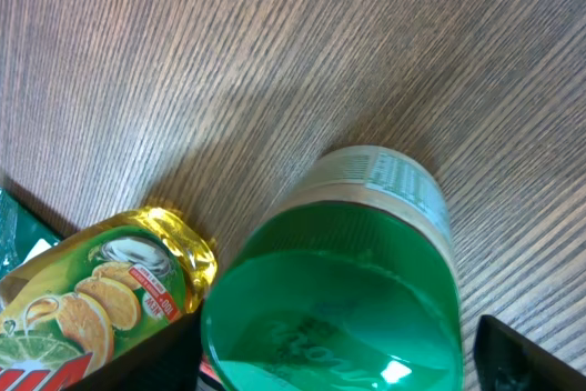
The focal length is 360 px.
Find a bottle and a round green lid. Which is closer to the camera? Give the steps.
Bottle: at (114, 283), depth ≈ 14.3 cm
Round green lid: at (332, 310), depth ≈ 7.5 cm
Comparison: 7.5 < 14.3
Closer: round green lid
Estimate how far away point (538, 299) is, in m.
0.163
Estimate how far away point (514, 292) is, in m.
0.164
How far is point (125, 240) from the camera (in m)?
0.160
